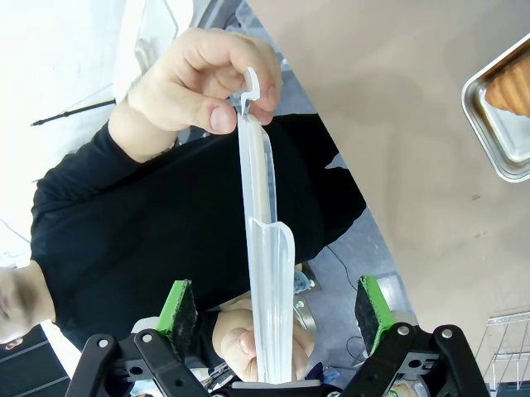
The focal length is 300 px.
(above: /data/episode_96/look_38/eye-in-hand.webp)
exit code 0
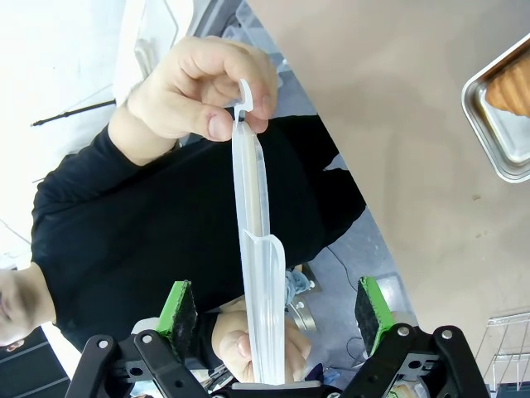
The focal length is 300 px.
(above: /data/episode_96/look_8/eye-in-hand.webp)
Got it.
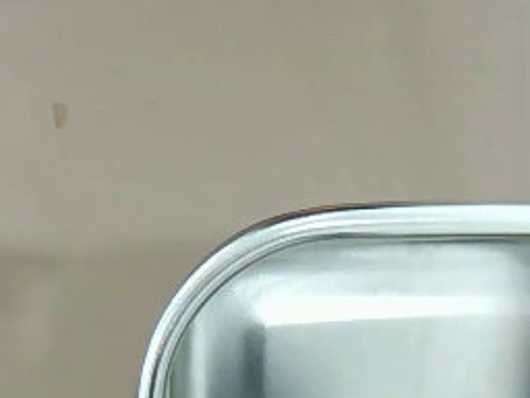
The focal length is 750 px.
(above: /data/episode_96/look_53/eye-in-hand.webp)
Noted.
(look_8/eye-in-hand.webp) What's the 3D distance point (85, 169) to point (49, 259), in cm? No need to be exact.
17 cm

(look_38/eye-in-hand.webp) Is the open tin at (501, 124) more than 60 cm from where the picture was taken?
no

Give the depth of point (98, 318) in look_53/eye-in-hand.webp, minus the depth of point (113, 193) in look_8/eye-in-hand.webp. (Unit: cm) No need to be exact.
-10 cm

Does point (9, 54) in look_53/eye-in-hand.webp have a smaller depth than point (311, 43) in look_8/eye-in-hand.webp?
yes

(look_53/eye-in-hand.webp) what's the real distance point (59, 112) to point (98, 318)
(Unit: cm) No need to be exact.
11 cm

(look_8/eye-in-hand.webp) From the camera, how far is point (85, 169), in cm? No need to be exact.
42 cm

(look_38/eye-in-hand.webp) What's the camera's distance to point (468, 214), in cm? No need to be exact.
36 cm

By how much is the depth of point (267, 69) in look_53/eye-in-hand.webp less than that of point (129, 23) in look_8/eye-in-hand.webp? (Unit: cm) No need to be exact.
68 cm

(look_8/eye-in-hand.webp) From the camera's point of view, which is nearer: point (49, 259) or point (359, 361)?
point (49, 259)

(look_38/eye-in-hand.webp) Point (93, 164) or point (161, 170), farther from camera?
point (161, 170)

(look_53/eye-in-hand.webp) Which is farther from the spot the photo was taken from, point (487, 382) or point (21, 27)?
point (21, 27)

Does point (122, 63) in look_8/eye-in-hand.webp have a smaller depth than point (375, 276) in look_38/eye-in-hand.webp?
yes

